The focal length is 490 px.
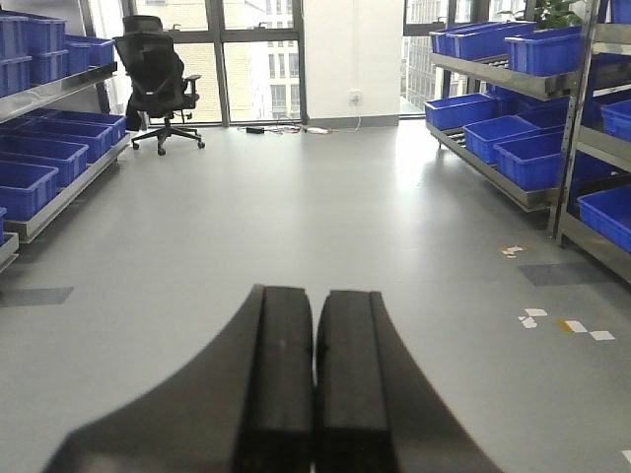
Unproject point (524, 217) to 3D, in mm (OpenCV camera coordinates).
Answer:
(1150, 12, 2598)

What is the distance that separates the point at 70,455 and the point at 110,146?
11.863ft

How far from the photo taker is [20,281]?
2.098m

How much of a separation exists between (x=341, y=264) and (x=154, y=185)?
66.72 inches

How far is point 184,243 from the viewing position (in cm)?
241.9

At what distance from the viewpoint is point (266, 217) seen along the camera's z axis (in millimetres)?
2720

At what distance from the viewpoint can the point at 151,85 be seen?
13.131 ft

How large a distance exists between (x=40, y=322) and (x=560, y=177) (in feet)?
7.362

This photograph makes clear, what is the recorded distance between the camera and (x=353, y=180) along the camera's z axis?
10.717 feet

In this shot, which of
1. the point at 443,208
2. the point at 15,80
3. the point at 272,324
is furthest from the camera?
the point at 443,208

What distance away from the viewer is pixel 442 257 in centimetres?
220.1

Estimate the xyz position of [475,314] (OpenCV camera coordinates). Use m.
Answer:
(0.614, 0.362, 1.780)

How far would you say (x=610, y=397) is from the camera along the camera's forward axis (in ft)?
4.537

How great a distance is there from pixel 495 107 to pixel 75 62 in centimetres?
284.8

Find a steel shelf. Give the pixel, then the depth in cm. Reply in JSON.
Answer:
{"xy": [513, 192], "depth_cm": 245.7}

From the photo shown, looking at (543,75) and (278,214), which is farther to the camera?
(278,214)

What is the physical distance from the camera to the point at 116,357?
160.4 centimetres

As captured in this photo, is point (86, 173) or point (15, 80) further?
point (86, 173)
